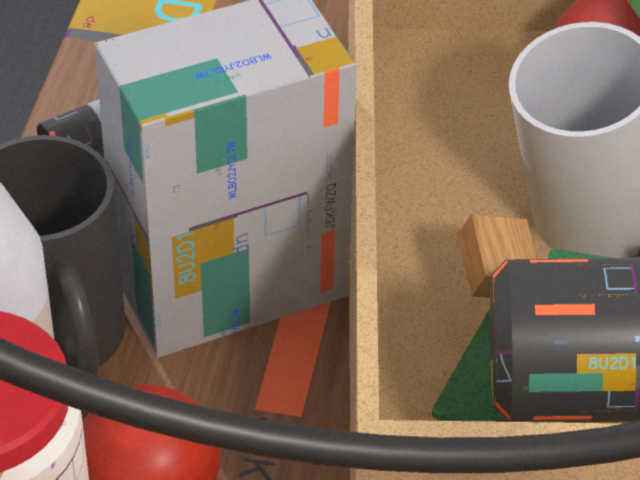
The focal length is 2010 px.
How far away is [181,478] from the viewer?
34.98 inches

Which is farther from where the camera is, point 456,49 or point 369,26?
point 456,49

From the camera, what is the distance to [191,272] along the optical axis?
3.160ft

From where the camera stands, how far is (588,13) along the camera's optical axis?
1.080 meters

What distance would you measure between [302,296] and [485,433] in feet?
0.720

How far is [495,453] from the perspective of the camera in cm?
58.5

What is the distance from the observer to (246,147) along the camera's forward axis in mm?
920

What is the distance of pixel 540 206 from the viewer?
40.15 inches

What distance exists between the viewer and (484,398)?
93.3cm

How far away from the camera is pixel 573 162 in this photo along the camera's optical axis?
968mm

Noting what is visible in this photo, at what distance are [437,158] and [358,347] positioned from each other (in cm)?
26.8

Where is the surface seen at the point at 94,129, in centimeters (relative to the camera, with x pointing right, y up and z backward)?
(-12.1, 5.9, -107.9)

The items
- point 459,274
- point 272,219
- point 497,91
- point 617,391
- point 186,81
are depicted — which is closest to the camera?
point 617,391

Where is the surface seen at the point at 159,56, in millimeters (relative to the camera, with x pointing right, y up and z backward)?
(-73, 83, -915)

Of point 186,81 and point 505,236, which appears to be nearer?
point 186,81

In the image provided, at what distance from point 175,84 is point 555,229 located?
0.757 feet

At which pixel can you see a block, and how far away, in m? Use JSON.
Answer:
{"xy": [492, 247], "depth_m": 0.961}

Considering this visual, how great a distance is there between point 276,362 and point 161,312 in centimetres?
6.5
